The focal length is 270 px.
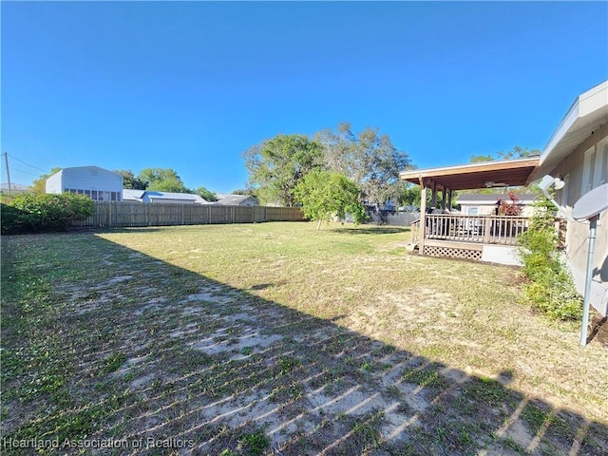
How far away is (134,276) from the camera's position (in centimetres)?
528

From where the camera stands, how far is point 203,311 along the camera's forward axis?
3.67 m

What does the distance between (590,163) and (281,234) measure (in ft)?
38.8

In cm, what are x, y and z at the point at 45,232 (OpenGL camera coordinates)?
(-1162, -19, -1214)

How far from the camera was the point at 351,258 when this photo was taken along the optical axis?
7766 millimetres

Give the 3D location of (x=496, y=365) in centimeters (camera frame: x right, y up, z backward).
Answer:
(177, -126, -249)

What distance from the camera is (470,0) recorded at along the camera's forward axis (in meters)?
8.94

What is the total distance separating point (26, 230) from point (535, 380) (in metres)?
16.8

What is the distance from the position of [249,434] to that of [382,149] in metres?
28.5

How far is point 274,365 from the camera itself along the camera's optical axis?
240cm

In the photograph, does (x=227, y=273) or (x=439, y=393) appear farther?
(x=227, y=273)

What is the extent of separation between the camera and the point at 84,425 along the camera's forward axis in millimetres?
1656

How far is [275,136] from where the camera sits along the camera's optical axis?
94.5 ft

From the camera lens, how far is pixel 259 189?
30969 mm

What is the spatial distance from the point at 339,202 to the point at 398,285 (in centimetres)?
1042

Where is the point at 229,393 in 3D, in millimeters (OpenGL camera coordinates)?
(-553, -1230, -2006)

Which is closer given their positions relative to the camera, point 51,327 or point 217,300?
point 51,327

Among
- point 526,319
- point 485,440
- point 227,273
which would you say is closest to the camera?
point 485,440

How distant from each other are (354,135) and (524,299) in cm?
2636

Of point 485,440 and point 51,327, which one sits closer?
point 485,440

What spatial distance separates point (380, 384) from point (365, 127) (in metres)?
28.5

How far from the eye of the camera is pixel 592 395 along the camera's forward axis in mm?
2066

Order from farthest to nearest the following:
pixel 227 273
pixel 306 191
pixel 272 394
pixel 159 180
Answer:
pixel 159 180 → pixel 306 191 → pixel 227 273 → pixel 272 394
